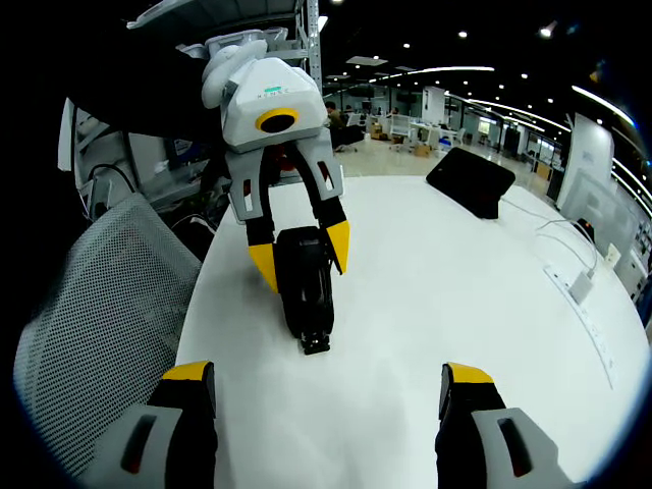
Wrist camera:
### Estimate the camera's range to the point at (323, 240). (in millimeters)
190 mm

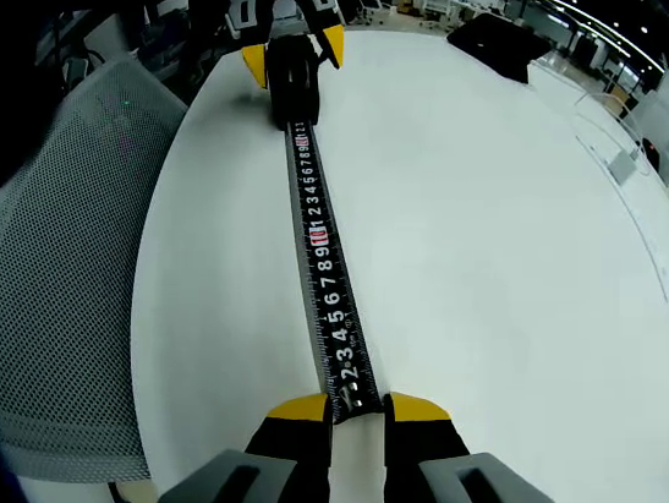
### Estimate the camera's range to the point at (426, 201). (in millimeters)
176 mm

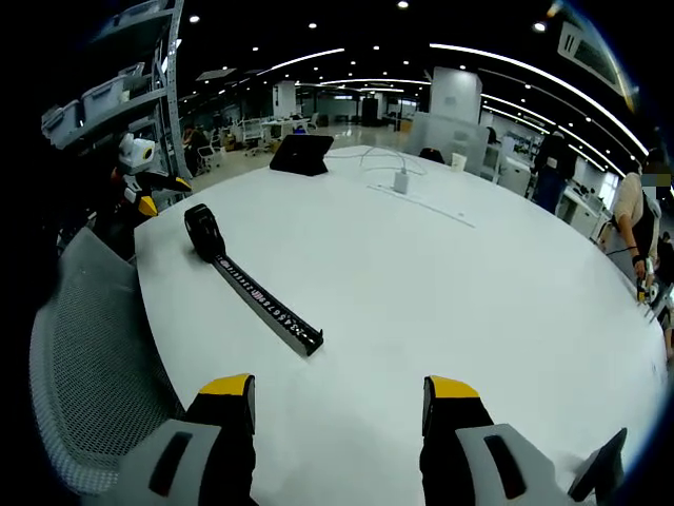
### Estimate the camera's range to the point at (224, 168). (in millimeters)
3320 mm

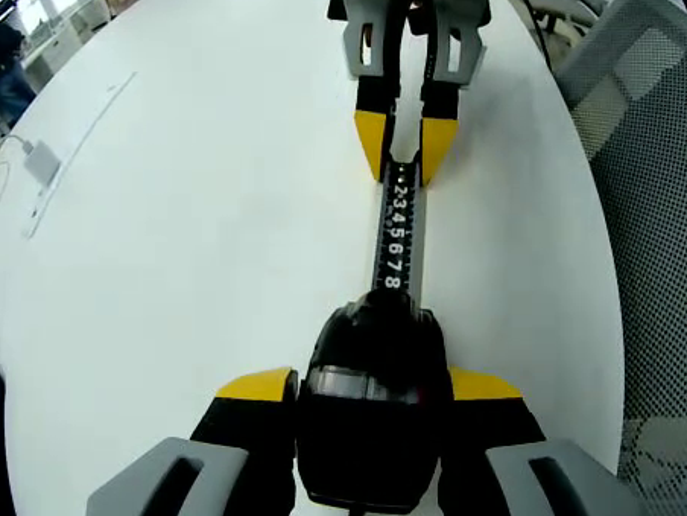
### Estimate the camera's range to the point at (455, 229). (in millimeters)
201 mm

